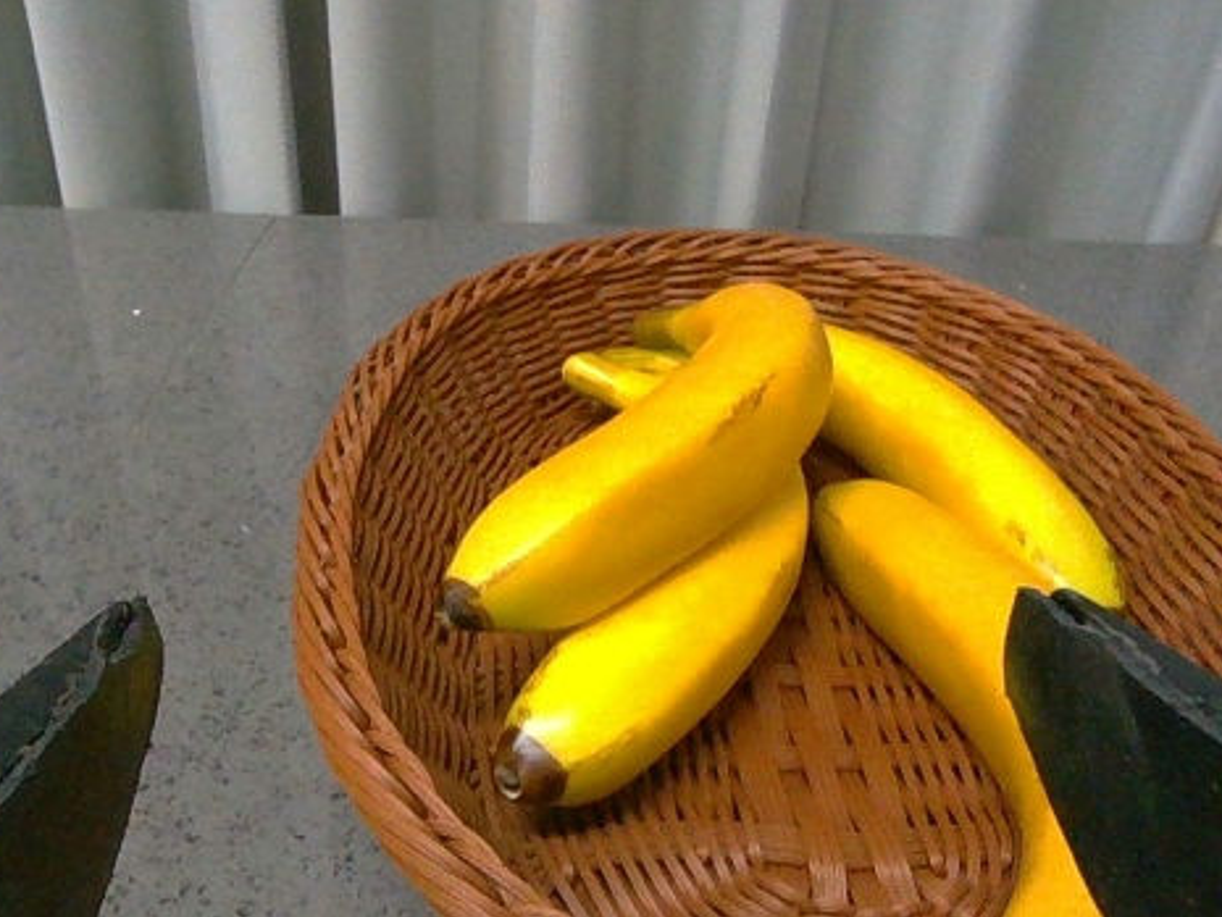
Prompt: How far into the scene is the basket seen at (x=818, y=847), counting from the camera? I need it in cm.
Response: Estimated at 25.3 cm.

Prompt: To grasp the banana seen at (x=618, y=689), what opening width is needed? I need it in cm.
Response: Best guess: 3.4 cm.

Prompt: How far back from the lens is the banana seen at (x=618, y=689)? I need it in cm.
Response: Approximately 25.3 cm.

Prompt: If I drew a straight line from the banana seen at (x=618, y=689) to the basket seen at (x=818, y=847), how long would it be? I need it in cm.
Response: I'd say 6.2 cm.

